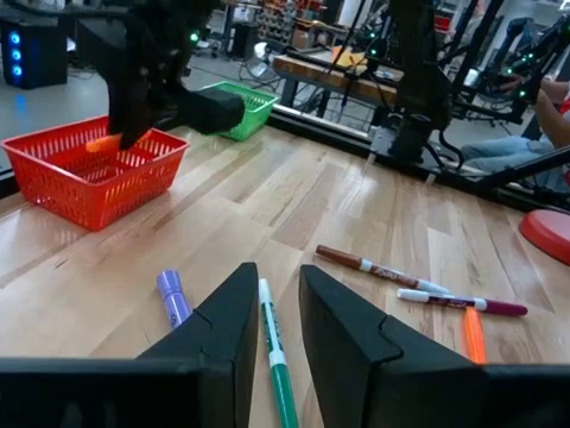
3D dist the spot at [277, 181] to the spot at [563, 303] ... 37 cm
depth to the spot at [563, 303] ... 47 cm
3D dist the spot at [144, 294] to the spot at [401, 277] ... 25 cm
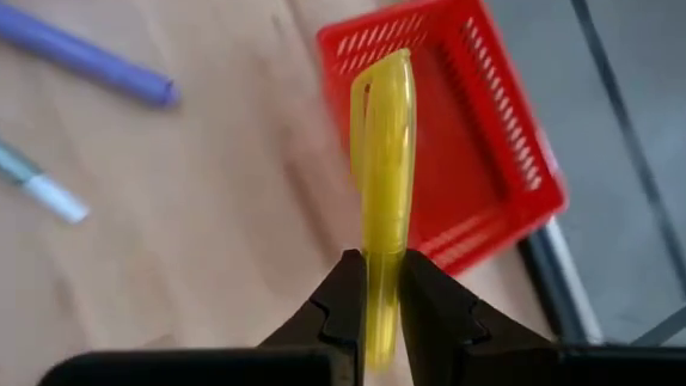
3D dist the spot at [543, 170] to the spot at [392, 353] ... 19 cm
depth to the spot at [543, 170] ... 25 cm
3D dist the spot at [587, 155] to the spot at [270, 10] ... 143 cm
